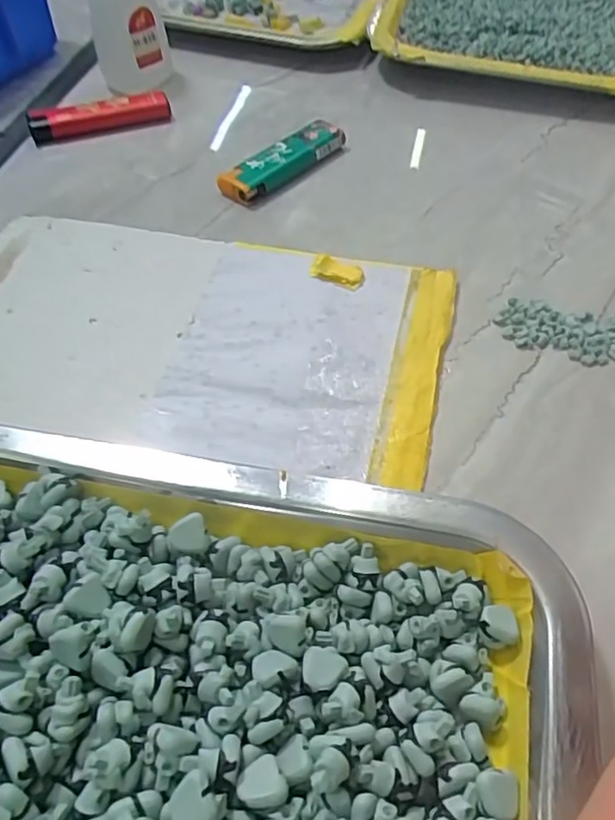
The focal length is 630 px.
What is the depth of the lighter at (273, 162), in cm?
34.1
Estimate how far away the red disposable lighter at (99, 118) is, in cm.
35.8
